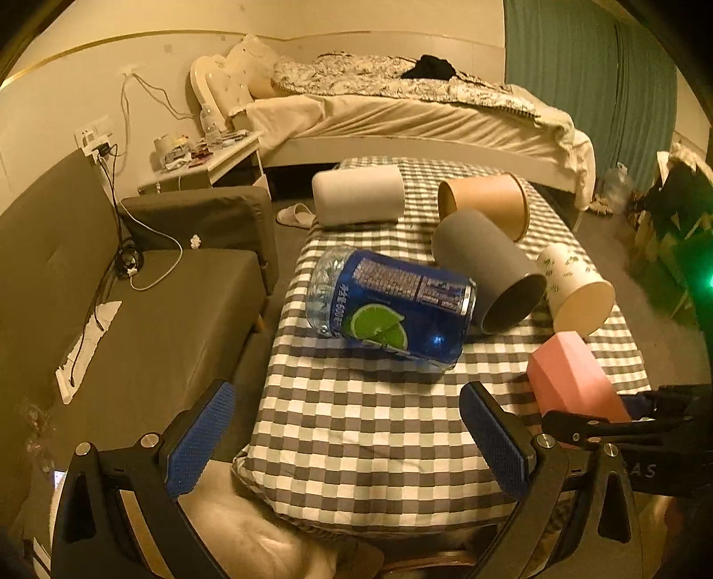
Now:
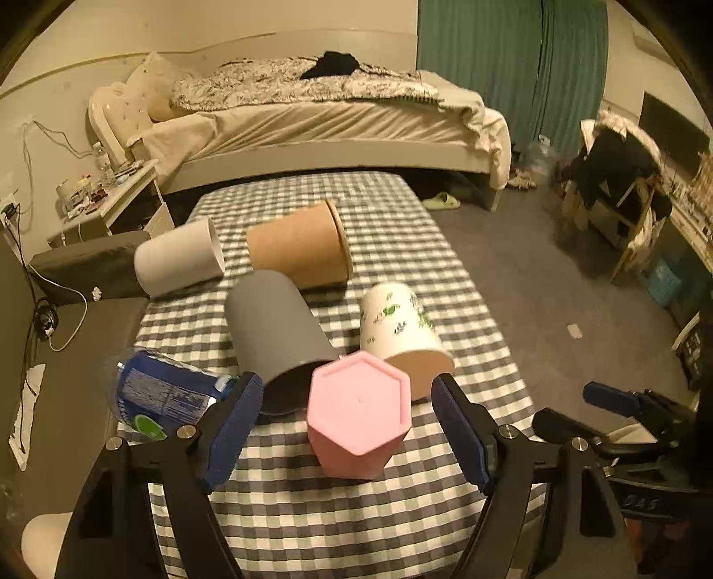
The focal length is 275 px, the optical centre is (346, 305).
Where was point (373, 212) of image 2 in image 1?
hidden
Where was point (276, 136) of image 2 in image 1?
[384, 128]
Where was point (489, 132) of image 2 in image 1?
[577, 153]
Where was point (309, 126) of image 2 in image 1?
[415, 123]
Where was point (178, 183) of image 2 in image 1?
[279, 159]
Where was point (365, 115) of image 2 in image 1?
[468, 120]
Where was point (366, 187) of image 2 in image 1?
hidden
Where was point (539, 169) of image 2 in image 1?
[616, 197]
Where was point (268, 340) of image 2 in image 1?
[503, 255]
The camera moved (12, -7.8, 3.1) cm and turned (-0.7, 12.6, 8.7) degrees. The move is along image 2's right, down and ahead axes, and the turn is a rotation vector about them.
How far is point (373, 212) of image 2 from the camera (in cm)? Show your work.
In image 1: hidden, so can't triangulate
Depth by eye ≈ 39.0 cm
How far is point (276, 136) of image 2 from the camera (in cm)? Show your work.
In image 1: (384, 128)
Lens distortion: too large to triangulate
Depth by eye ≈ 100.8 cm
